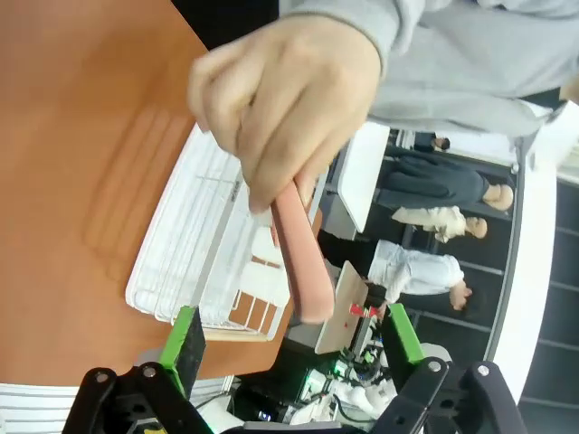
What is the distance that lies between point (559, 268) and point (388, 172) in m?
3.632

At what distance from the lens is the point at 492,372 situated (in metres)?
0.092

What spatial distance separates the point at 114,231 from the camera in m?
0.428

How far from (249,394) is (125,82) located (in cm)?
253.7

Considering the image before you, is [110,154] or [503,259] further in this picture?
[503,259]

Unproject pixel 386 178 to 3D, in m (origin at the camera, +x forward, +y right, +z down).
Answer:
(2.010, 0.623, -0.276)

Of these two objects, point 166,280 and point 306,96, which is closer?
point 306,96

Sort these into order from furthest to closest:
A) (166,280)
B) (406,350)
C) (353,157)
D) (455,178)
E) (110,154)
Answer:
1. (455,178)
2. (353,157)
3. (166,280)
4. (110,154)
5. (406,350)

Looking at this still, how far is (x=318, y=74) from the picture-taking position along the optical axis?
172mm

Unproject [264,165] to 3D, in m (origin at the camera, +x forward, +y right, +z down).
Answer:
(0.185, -0.014, -0.032)

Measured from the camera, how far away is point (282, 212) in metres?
0.180

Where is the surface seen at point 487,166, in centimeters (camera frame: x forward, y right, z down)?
(432.8, 302.4, -84.1)

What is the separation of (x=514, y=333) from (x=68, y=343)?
4520 millimetres

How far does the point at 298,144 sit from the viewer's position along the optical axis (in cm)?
17.7

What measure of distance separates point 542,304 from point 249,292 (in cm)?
438.6

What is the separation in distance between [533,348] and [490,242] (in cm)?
164.8

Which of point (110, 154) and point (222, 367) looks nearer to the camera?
point (110, 154)

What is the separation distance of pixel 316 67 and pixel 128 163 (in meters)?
0.354

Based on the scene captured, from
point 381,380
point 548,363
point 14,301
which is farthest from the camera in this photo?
point 548,363

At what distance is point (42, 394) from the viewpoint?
0.329m

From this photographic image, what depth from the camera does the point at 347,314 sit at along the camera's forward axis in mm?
2300

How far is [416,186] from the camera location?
1883 millimetres

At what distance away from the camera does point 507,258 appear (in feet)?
12.761
